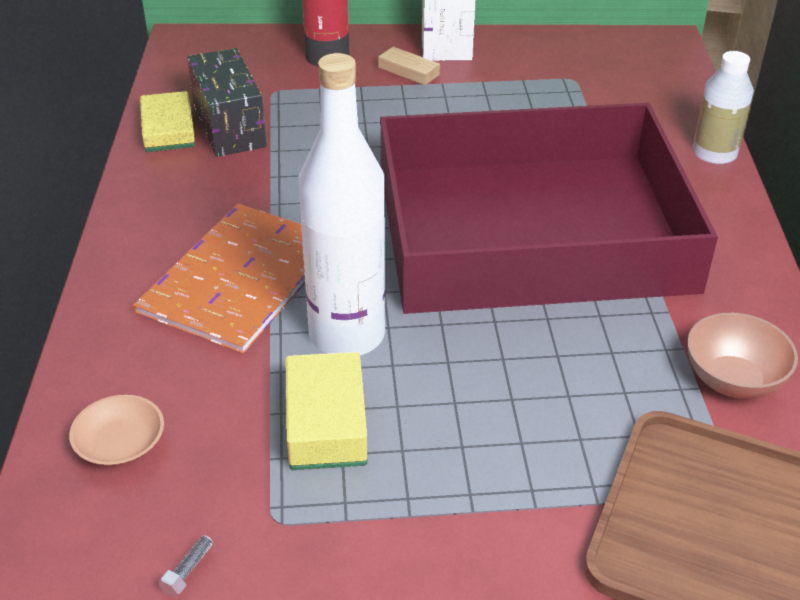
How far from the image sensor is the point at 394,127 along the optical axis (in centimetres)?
126.9

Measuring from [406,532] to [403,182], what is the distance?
49.2cm

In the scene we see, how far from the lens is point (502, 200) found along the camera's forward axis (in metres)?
1.267

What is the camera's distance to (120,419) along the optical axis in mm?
1015

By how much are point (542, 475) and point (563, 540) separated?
6.8 centimetres

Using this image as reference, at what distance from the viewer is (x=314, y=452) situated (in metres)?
0.960

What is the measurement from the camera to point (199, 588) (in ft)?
2.908

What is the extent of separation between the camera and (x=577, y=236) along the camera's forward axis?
3.996 ft

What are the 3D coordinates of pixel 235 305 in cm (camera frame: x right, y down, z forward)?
(-16.6, 0.6, 112.1)

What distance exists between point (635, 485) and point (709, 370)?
0.548ft

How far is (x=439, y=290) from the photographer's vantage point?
1.111 meters

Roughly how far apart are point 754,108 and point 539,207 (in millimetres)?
607

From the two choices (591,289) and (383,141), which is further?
(383,141)

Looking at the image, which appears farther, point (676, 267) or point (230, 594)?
point (676, 267)

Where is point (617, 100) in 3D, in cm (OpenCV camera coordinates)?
(28.2, -25.9, 143.9)

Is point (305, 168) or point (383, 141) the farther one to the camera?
point (383, 141)

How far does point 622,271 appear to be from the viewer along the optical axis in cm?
112.0

